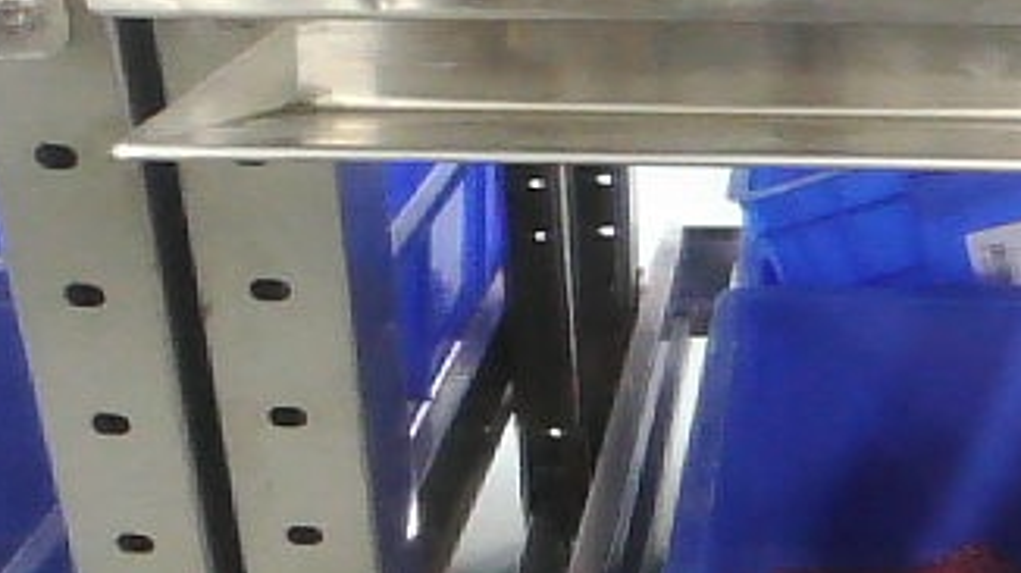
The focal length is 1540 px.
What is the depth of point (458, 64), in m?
0.341
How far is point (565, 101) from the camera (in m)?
0.343
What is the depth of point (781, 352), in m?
0.921
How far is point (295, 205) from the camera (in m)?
0.481
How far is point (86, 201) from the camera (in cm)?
47.9
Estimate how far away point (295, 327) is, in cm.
50.0
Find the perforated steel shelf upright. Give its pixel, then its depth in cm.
(205, 446), 51.4 cm
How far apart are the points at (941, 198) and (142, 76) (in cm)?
55.3
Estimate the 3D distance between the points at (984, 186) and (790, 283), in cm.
13.9
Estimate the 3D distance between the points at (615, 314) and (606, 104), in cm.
98.2
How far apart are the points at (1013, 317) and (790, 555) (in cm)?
20.3
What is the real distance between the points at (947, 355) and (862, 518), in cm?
12.2
